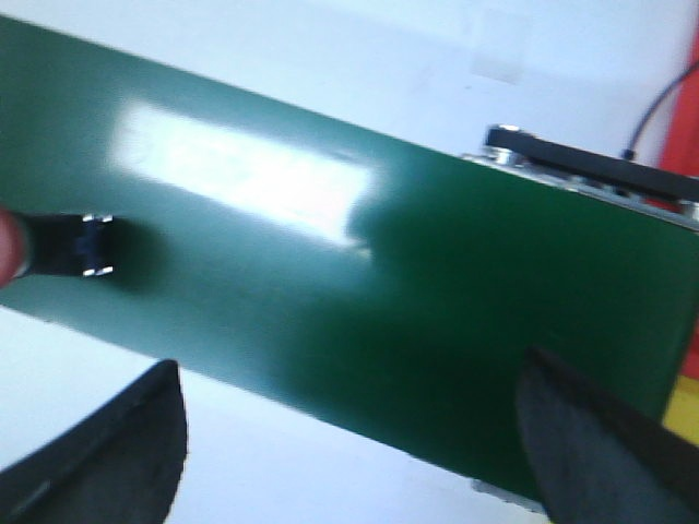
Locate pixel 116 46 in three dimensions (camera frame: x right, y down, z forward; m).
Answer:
(-0.148, -0.128, 0.337)

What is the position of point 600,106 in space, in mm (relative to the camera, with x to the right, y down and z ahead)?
(146, -86, 320)

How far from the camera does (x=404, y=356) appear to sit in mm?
266

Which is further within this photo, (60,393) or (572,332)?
(60,393)

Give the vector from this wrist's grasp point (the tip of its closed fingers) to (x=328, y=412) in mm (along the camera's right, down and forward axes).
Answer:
(-13, 50, 154)

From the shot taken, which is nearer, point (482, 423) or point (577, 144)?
point (482, 423)

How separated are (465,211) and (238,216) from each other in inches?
4.44

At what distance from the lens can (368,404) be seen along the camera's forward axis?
10.59 inches

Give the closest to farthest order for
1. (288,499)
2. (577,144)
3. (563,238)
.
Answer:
(563,238), (577,144), (288,499)

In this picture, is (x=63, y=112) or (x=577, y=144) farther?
(x=577, y=144)

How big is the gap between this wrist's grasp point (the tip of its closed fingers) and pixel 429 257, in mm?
153

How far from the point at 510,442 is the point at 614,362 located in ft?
0.207

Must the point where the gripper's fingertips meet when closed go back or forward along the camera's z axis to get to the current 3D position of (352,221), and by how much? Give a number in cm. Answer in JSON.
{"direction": "forward", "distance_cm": 14.8}

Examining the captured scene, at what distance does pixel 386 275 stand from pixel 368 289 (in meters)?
0.011

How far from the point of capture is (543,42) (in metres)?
0.322

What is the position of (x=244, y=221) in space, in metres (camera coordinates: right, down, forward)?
(-0.055, -0.015, 0.269)

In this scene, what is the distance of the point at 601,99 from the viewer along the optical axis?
12.58 inches

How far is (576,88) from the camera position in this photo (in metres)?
0.320

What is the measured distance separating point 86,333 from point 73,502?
228 millimetres

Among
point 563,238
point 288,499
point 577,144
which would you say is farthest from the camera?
point 288,499

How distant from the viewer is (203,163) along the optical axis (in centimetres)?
26.9

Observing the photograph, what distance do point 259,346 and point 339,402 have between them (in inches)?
1.94

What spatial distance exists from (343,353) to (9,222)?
0.504 feet

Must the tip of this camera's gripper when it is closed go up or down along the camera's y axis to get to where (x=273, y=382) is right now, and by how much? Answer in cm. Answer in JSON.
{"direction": "down", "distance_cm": 3.5}

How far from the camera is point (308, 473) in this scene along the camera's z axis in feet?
1.144

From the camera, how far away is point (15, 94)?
0.273 metres

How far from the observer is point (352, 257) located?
10.46 inches
